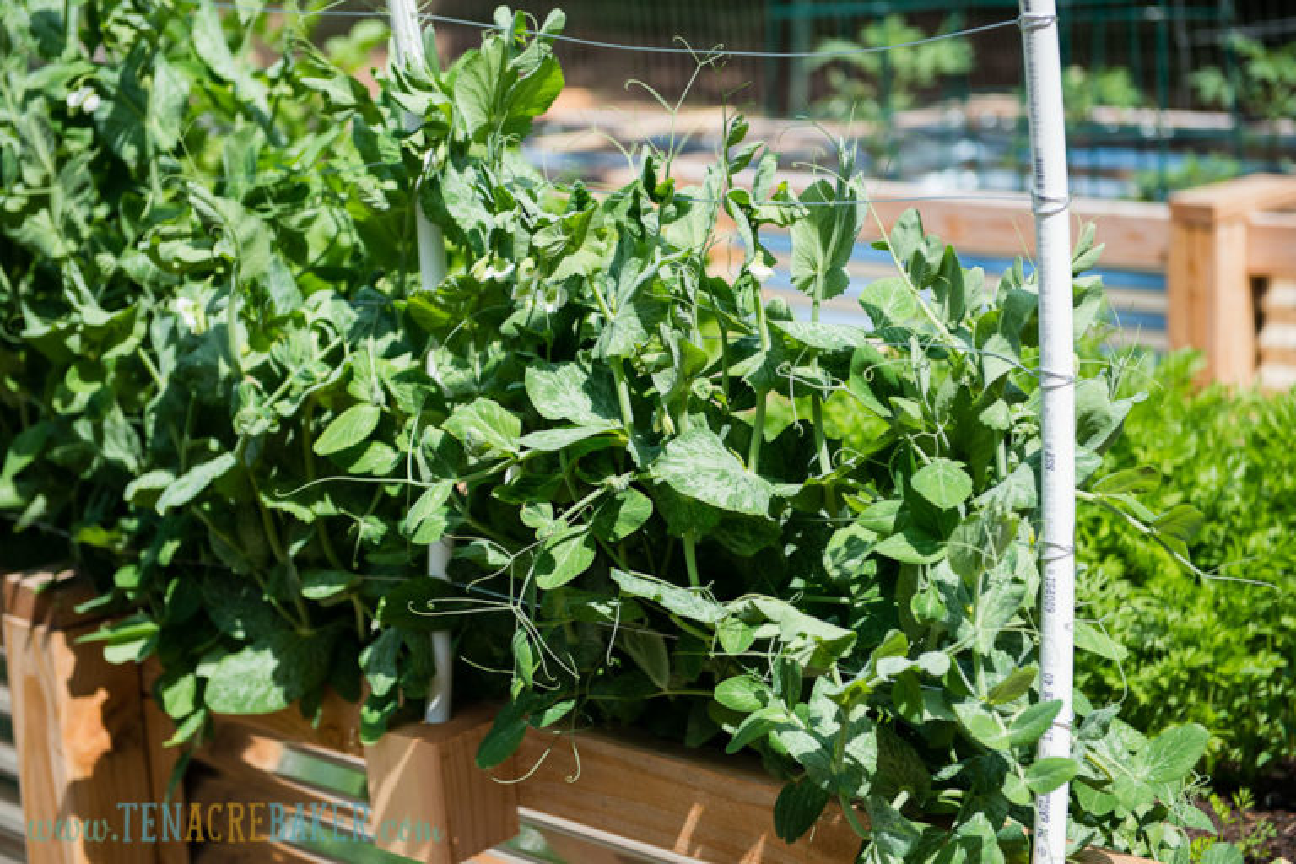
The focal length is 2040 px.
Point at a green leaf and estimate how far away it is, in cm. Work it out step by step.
Location: (267, 674)
Endpoints: (203, 697), (331, 652)
Size in the image = √((331 - 203)² + (697 - 652)²) = 136 px
Real size ≈ 11.0 cm
Distance = focal length · real size / size in the image = 2040 · 11.0 / 136 = 165.0 cm
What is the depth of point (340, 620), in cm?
167.6
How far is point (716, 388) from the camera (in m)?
1.408
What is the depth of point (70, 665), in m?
1.921
